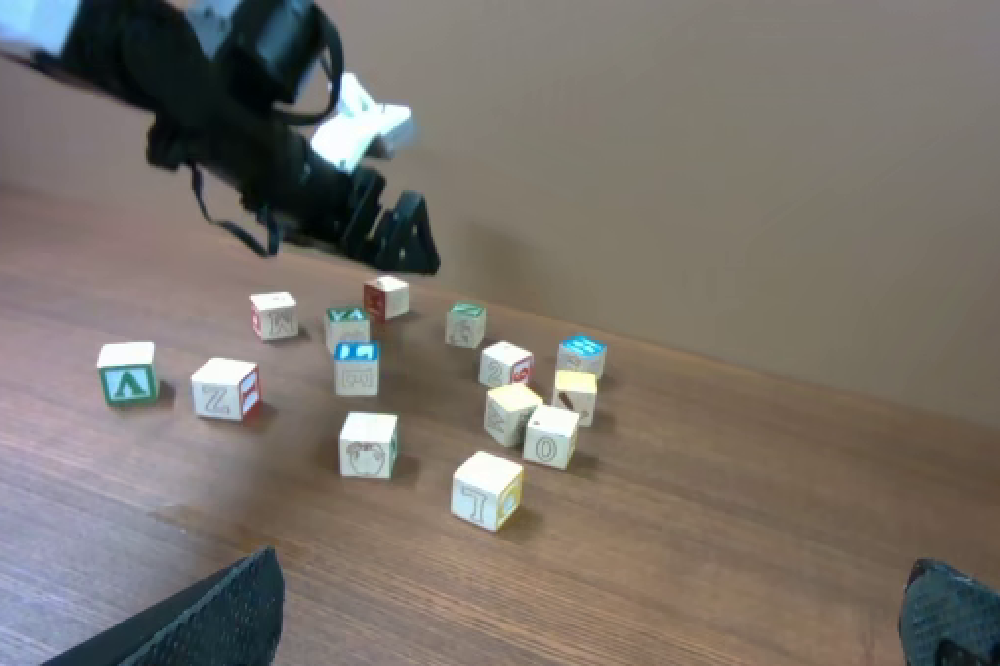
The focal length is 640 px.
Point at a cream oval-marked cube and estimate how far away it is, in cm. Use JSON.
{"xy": [487, 495], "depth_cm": 35.6}
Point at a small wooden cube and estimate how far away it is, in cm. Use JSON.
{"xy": [127, 358], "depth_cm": 41.9}
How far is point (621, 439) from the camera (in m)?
0.47
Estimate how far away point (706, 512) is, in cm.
40.9
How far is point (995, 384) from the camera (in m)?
0.57
